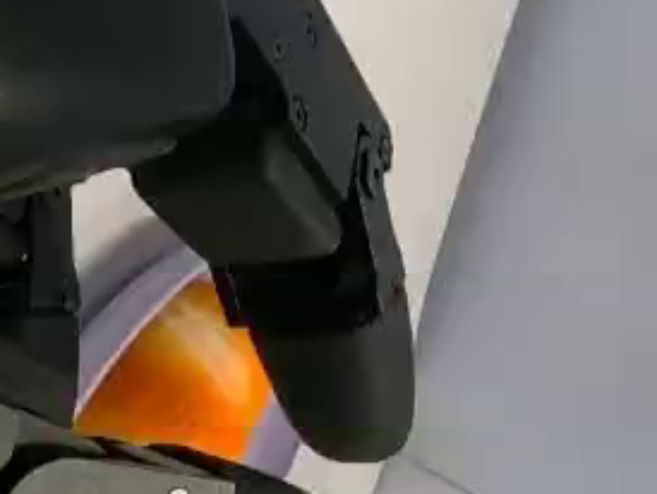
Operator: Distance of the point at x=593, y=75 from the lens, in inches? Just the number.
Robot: 22.1
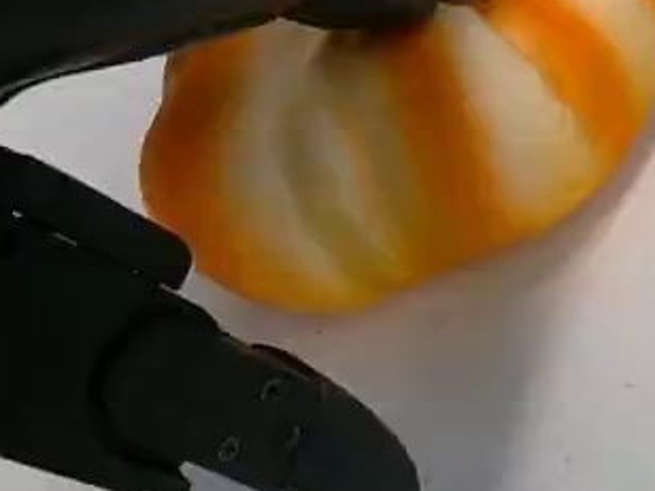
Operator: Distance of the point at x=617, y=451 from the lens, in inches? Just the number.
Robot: 5.4
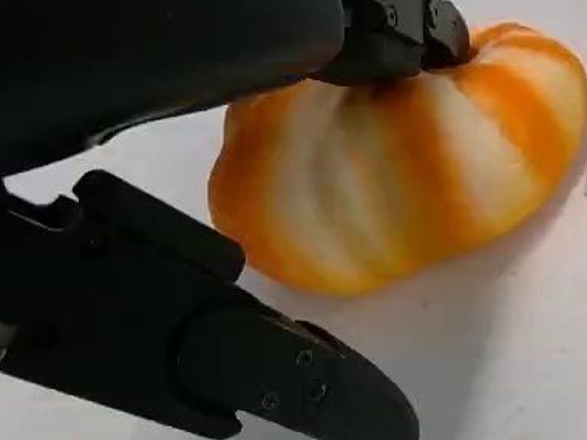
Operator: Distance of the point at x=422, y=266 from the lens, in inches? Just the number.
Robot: 6.5
